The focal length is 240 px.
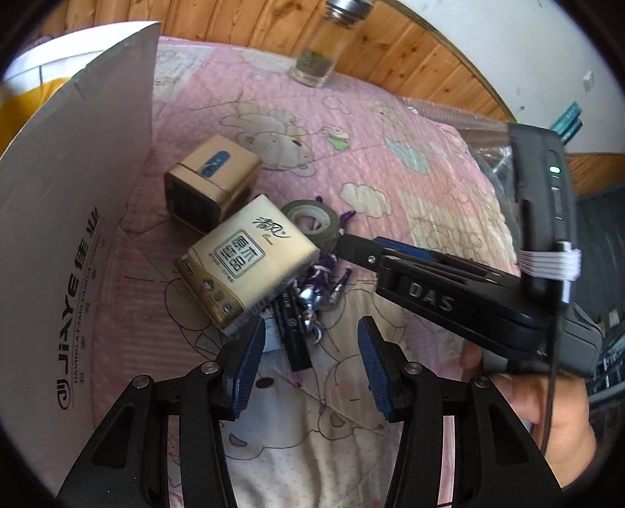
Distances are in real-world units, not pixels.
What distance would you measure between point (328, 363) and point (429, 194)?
29.2 cm

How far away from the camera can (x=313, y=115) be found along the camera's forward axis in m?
0.282

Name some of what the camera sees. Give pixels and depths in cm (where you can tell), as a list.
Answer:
- big cardboard container (70, 235)
- tissue pack (246, 262): 13.0 cm
- pink quilt (391, 129): 37.0 cm
- tape roll (313, 223): 18.8 cm
- black pens (293, 336): 14.4 cm
- gold box (213, 180): 12.9 cm

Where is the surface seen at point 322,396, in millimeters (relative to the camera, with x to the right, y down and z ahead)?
(9, 96, 149)

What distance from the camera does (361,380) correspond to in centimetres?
16.5

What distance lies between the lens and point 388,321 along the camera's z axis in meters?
0.198

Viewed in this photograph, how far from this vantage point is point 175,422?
104mm

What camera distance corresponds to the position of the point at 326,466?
124mm

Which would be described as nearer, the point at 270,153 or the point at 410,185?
the point at 270,153

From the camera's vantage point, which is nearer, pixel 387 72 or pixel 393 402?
pixel 393 402

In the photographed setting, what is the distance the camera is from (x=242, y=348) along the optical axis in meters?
0.089

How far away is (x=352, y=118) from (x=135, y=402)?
398 millimetres

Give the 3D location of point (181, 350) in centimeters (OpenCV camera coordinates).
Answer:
(-7.8, 5.6, 12.5)

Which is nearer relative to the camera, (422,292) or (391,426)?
(422,292)

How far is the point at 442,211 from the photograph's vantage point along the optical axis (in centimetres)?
32.2

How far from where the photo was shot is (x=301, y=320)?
158 mm

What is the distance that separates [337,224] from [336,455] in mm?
180

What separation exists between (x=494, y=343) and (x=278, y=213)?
0.133m
